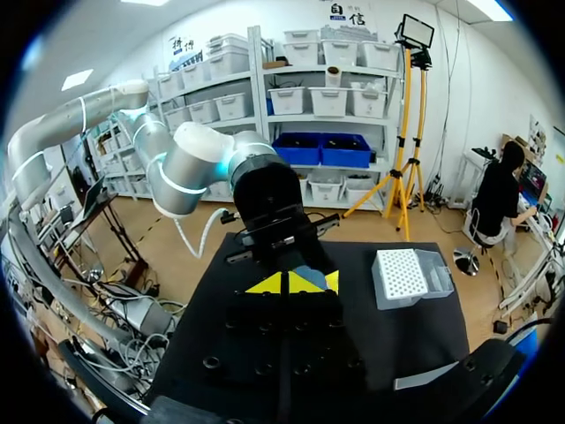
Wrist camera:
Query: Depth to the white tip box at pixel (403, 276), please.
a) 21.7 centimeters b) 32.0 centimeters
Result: b) 32.0 centimeters
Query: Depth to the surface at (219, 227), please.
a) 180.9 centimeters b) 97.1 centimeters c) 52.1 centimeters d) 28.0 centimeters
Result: a) 180.9 centimeters
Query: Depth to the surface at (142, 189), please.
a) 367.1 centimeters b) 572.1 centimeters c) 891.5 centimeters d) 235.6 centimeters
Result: d) 235.6 centimeters
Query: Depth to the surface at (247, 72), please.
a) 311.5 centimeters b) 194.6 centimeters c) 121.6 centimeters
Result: c) 121.6 centimeters
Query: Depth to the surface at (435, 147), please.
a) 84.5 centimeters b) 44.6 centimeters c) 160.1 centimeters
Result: c) 160.1 centimeters
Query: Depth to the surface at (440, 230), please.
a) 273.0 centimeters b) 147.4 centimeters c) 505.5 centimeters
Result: b) 147.4 centimeters
